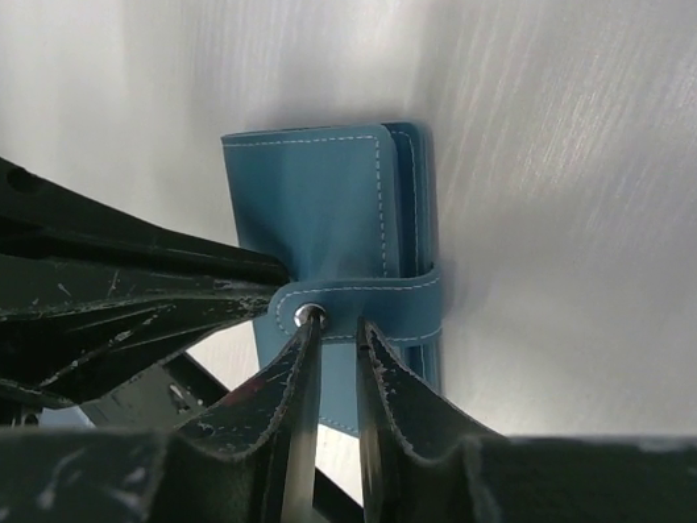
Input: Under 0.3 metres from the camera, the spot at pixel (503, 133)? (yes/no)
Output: Yes
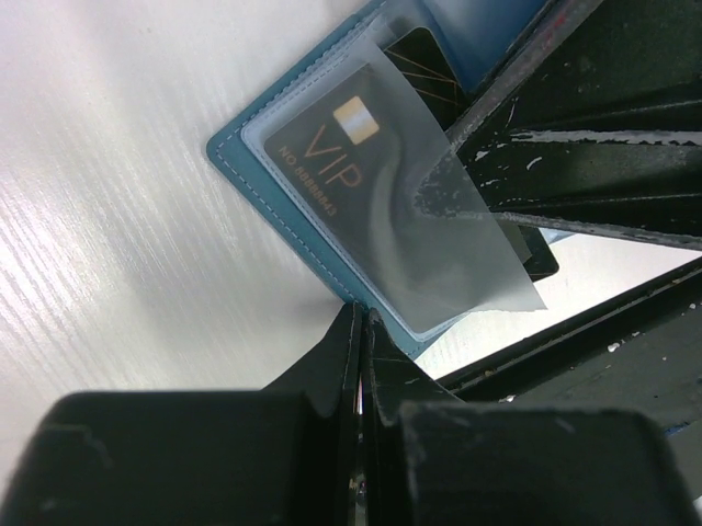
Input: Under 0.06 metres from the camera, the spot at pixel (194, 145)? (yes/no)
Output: No
